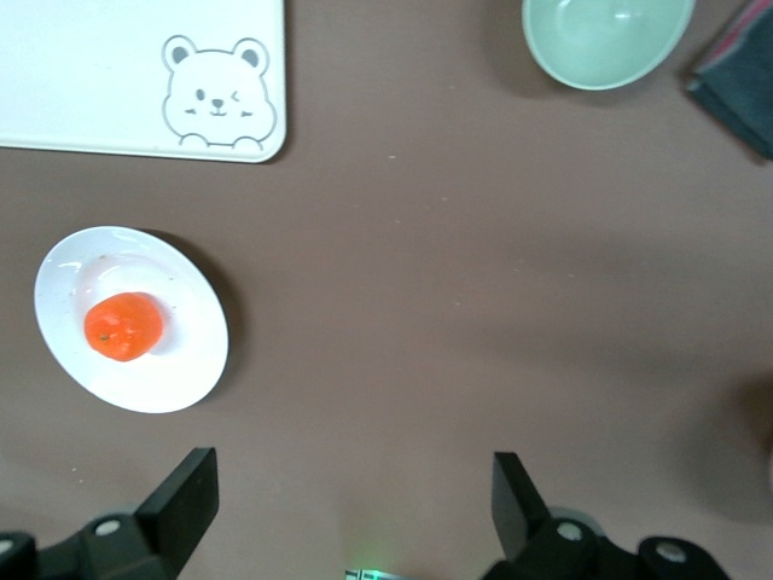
Relative to where the gripper currently aims, the dark cloth at (739, 75) lies 300 millimetres right and 211 millimetres up.
Seen from the wrist camera, the green bowl at (608, 39) is offset from the fingertips by 198 millimetres right.
The axial distance from the jaws to the dark cloth at (739, 75) is 239 millimetres.
